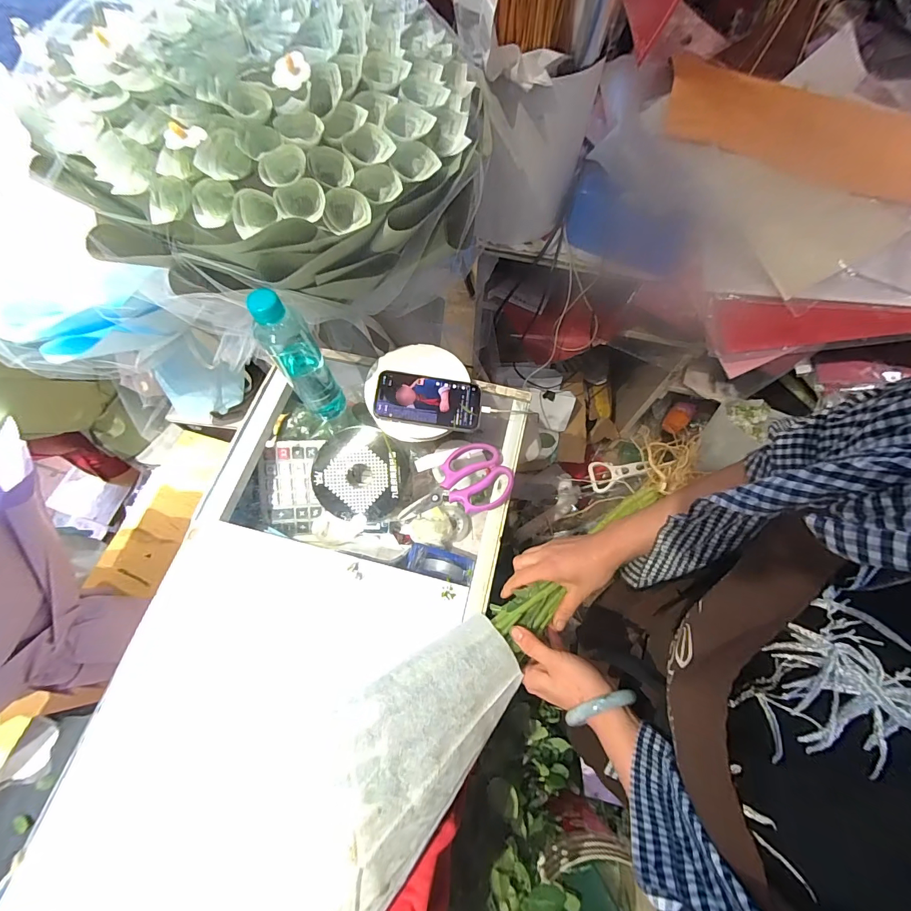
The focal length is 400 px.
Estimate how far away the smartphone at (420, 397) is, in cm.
55.9
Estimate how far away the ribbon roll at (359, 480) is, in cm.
62.2
